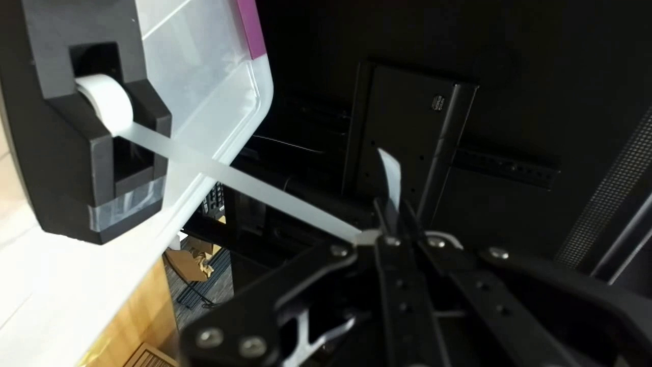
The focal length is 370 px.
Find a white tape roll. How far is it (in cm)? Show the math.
Location: (105, 93)
Edge pixels: (93, 108), (122, 87)
Span in the image = sqrt((122 - 93)**2 + (108 - 87)**2) = 36 px
Physical span ~ 2.0 cm
Distance = focal length * physical span / span in the image = 370 * 2.0 / 36 = 20.6 cm
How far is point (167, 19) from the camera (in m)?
0.30
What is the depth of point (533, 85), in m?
0.56
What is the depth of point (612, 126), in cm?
55.1
